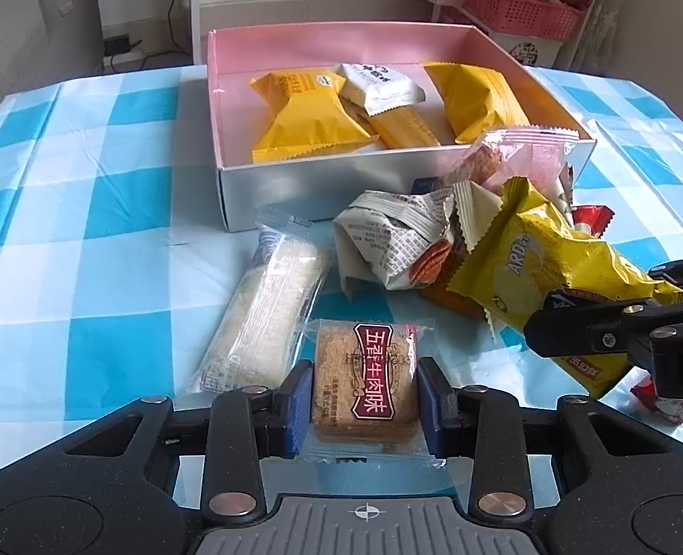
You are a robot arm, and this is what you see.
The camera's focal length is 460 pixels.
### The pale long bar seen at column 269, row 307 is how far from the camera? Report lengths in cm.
20.2 cm

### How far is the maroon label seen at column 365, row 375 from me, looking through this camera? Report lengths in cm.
14.2 cm

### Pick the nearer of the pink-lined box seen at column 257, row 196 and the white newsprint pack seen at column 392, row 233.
the white newsprint pack

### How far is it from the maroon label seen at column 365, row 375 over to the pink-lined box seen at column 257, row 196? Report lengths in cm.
13.3 cm

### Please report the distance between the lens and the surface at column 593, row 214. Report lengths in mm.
243 mm

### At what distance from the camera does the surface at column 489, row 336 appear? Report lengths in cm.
23.0 cm

